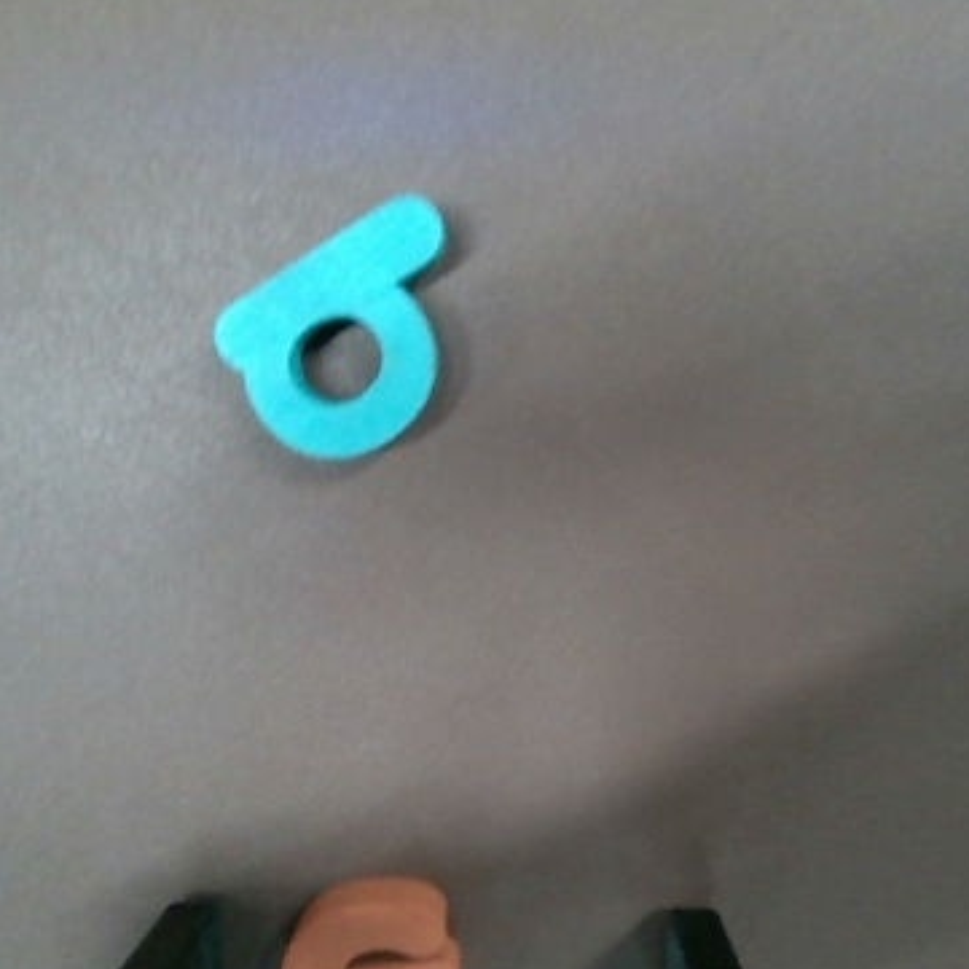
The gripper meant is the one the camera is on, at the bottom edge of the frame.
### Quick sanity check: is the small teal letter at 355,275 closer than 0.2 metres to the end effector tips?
Yep.

